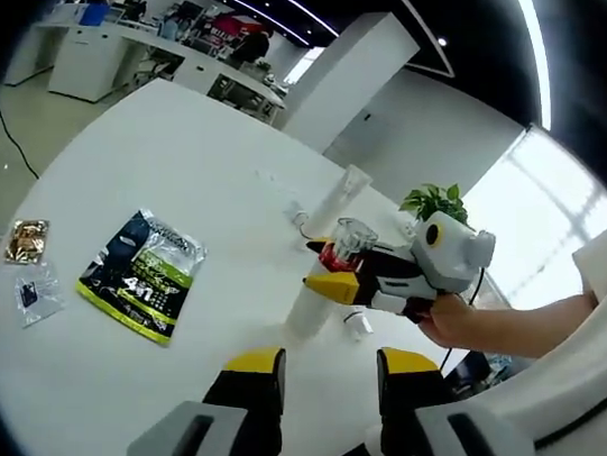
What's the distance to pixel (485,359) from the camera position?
88.6 centimeters
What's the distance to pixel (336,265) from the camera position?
22.8 centimeters
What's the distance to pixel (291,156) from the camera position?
89.0 centimeters
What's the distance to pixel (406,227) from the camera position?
109.0 centimeters
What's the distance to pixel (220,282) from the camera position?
28.6 centimeters
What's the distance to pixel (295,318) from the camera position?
27.1 centimeters
